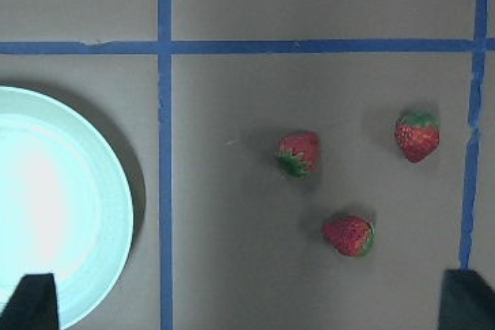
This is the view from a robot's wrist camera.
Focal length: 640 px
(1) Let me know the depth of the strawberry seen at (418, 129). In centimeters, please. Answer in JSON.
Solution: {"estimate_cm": 46.1}
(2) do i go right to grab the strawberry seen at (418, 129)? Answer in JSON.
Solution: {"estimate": true}
